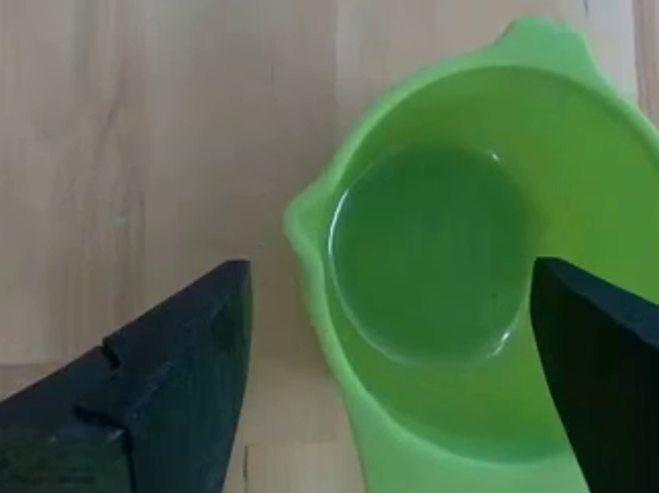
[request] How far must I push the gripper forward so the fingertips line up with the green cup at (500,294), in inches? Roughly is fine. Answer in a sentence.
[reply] I'd say 2 inches.
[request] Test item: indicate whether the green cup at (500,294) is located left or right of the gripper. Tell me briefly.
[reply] Hmm, right.
